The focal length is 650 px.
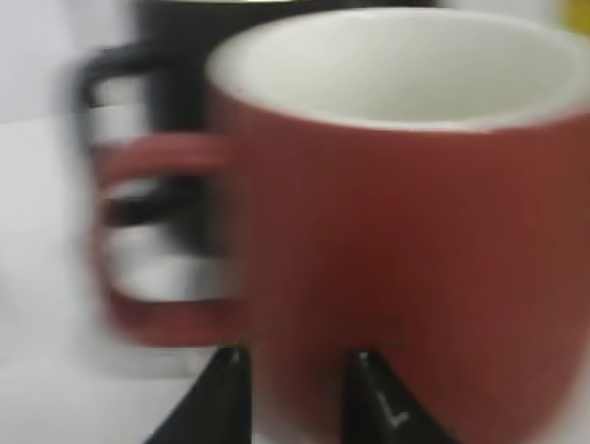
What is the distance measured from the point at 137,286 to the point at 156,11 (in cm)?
8.5

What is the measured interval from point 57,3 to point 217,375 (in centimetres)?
27.9

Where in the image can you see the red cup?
(414,216)

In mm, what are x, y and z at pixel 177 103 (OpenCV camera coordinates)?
(-35, -36, 196)

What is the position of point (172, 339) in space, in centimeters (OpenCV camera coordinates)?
(-3.1, 2.9, 16.4)

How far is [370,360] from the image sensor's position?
0.109m

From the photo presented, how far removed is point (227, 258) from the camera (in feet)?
0.704

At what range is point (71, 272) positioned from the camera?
8.62 inches

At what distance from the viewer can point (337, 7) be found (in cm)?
19.0

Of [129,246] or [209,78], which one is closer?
[209,78]

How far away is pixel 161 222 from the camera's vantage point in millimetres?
225

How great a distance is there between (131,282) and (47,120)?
0.164m

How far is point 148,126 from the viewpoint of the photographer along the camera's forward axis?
21.1 centimetres

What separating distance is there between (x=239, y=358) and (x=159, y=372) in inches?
2.94

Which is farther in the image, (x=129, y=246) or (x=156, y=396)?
(x=129, y=246)

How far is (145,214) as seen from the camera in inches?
7.89

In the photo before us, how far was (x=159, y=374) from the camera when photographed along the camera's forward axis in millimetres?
176
